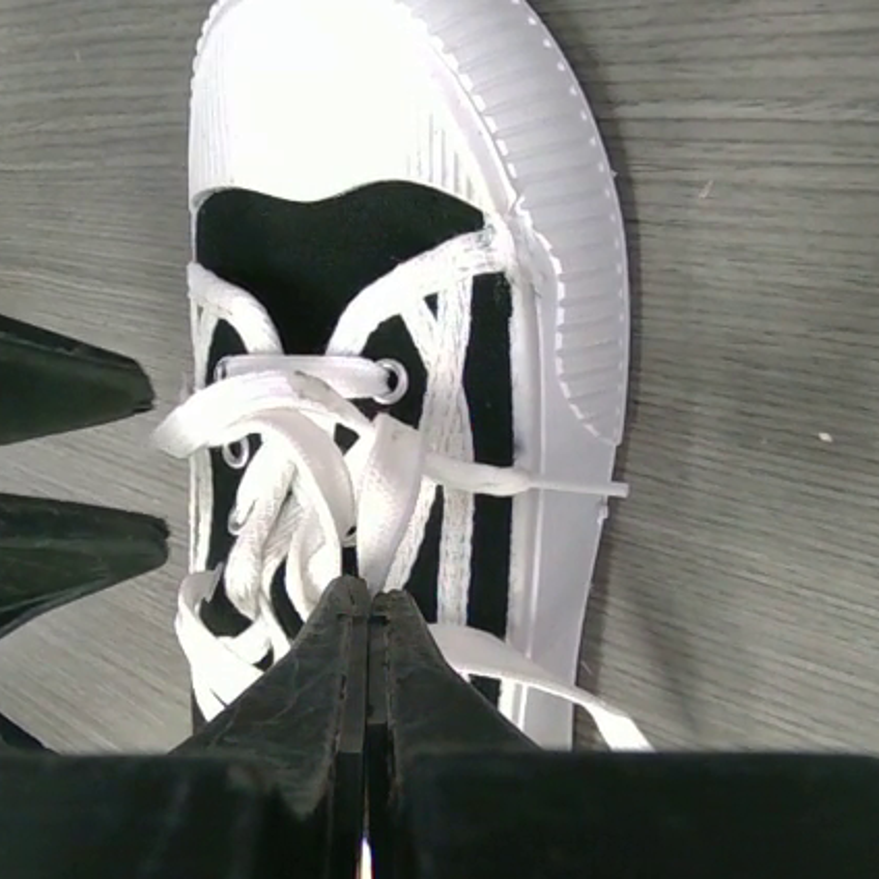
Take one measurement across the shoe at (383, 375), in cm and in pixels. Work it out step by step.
Physical size ≈ 9.2 cm
Edges: (193, 383), (626, 366)
Size in the image = √((626 - 193)² + (383 - 366)²) = 433 px
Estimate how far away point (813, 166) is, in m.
0.155
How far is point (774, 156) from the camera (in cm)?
15.8
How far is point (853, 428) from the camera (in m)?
0.164
